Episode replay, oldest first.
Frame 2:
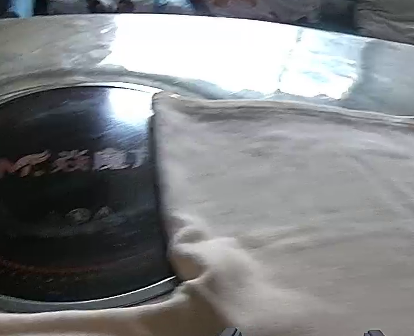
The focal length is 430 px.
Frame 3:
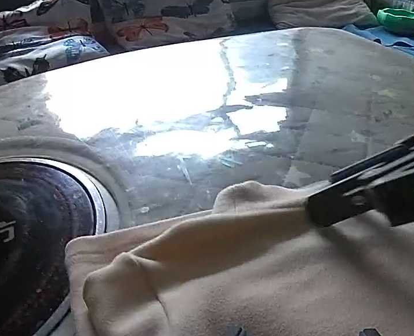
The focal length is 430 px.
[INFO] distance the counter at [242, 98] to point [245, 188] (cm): 19.6
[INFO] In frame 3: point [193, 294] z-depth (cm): 18.4
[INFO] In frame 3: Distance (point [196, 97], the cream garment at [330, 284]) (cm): 28.6
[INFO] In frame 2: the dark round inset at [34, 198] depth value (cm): 24.7
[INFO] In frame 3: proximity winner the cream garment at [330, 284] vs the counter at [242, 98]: cream garment
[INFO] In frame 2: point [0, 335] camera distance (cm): 16.7
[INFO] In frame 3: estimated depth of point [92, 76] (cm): 52.0
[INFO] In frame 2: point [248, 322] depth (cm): 18.0
